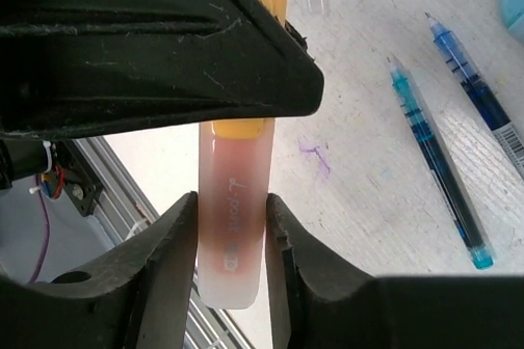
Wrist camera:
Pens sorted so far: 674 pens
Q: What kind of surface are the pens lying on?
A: A whitish, marked tabletop
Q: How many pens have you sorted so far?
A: 674 pens
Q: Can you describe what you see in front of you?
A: Black gripper fingers are around an upright object with a pinkish translucent body and an orange part near its top. To the right, two blue pens lie on a whitish surface that has a small purple scribble on it. On the left, past a metal edge, there are some wires and dark equipment.
Q: Measure how far the orange highlighter pen near (232, 244) is from the gripper's fingertips. Measure in cm. Number only.
A: 1.8
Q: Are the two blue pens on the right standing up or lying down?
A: Both of them are lying down flat.
